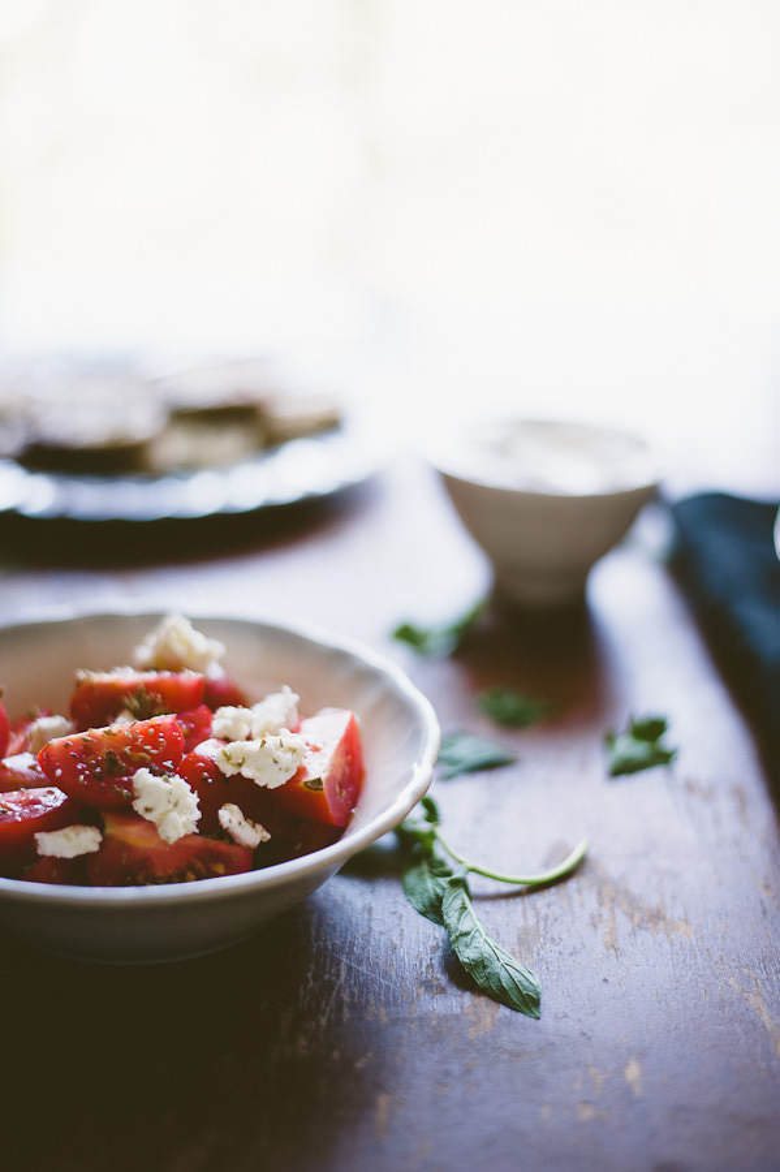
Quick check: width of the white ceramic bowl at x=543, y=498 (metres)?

0.087 m.

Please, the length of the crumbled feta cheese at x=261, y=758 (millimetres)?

30 mm.

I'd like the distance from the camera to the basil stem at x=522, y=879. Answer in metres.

0.513 m.

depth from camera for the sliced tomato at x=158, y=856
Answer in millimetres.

438 mm.

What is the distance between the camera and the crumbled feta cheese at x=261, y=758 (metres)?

0.456 m.

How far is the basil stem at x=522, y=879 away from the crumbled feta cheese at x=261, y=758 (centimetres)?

11.0 cm.

